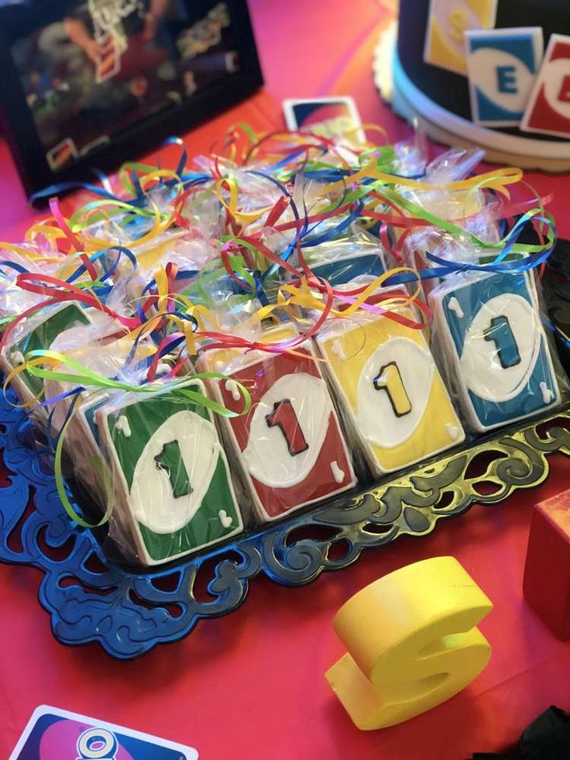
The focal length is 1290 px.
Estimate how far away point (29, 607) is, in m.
0.682
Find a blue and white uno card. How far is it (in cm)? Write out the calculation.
Position in the image: (497, 349)
Opposite edges: (479, 279), (516, 420)
Span in the image = sqrt((516 - 479)^2 + (420 - 279)^2) = 146 px
Real span ≈ 8.1 cm
Depth = focal length * real span / span in the image = 1290 * 8.1 / 146 = 71.6 cm
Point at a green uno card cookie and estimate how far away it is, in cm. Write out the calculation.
Position in the image: (169, 474)
Opposite edges: (143, 398), (194, 550)
Span in the image = sqrt((194 - 143)^2 + (550 - 398)^2) = 160 px
Real span ≈ 8.4 cm
Depth = focal length * real span / span in the image = 1290 * 8.4 / 160 = 67.7 cm
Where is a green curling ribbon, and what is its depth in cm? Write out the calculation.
Position in the image: (117, 385)
Opposite edges: (60, 431), (241, 383)
Span in the image = sqrt((241 - 60)^2 + (431 - 383)^2) = 187 px
Real span ≈ 9.7 cm
Depth = focal length * real span / span in the image = 1290 * 9.7 / 187 = 66.9 cm
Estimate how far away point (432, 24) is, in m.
0.880
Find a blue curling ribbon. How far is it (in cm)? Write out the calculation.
Position in the image: (491, 266)
Opposite edges: (384, 285), (554, 242)
Span in the image = sqrt((554 - 384)^2 + (285 - 242)^2) = 175 px
Real span ≈ 9.9 cm
Depth = focal length * real span / span in the image = 1290 * 9.9 / 175 = 73.0 cm
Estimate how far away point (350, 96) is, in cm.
103.9
